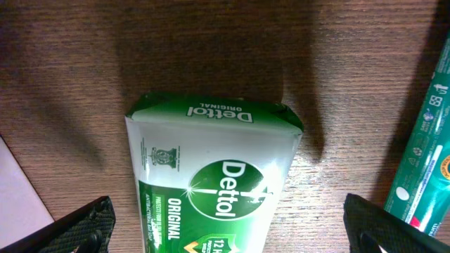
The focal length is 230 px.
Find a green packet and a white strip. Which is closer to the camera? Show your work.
Green packet: pixel (214, 145), depth ≈ 6.9 cm
White strip: pixel (430, 168), depth ≈ 9.0 cm
Compare the depths: 6.9 < 9.0
Closer: green packet
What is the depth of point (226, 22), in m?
0.078
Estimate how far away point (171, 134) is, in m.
0.068
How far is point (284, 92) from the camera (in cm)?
9.1
